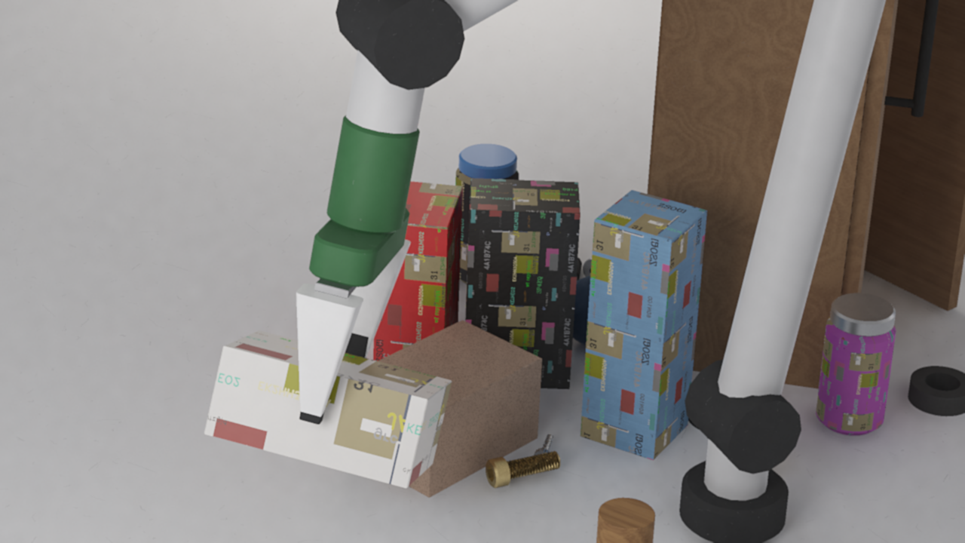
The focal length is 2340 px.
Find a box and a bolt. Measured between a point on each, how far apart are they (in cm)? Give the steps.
Box: at (525, 268), depth ≈ 205.1 cm
Bolt: at (519, 467), depth ≈ 196.1 cm
Difference in the image plane ≈ 16.8 cm
Depth difference = 205.1 - 196.1 = 9.0 cm
Straight-line distance = sqrt(difference in the image plane^2 + depth difference^2) = sqrt(16.8^2 + 9.0^2) = 19.1 cm
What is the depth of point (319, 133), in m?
2.58
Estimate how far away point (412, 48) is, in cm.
158.3
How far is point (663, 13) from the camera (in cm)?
199.6
